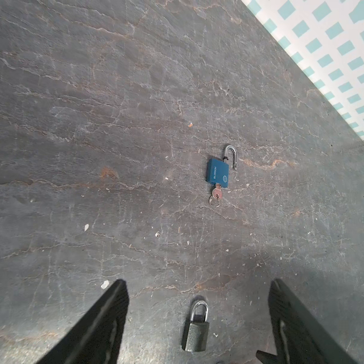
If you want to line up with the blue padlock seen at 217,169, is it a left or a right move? right
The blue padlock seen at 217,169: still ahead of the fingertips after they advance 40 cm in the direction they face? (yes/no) No
